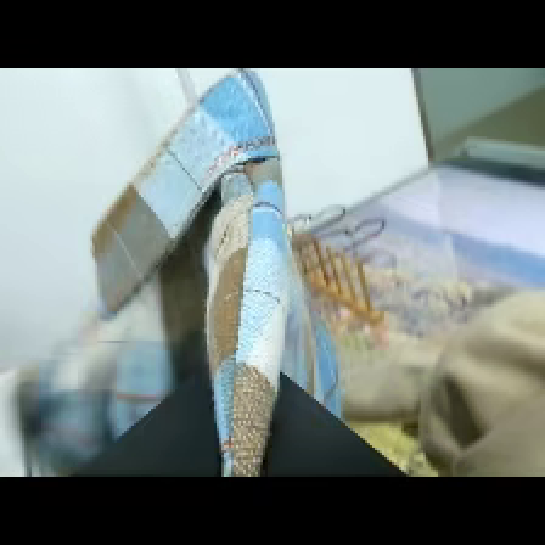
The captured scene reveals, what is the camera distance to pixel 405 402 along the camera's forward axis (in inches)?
21.90

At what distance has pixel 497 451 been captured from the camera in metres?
0.395

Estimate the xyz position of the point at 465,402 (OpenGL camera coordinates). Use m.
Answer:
(0.177, -0.078, -0.431)

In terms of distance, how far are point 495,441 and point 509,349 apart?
0.069m

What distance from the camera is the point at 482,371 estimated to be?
0.424 meters

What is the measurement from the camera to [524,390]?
39.8 cm

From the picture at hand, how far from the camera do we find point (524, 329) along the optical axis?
41.4cm

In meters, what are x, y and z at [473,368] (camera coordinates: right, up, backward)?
(0.183, -0.051, -0.431)

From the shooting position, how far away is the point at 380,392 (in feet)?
1.910

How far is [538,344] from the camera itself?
40.2 cm

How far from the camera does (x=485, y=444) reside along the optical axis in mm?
401

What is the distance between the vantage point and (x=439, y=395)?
46.4 centimetres

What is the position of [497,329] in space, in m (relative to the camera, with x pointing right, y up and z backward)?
(0.198, -0.021, -0.425)
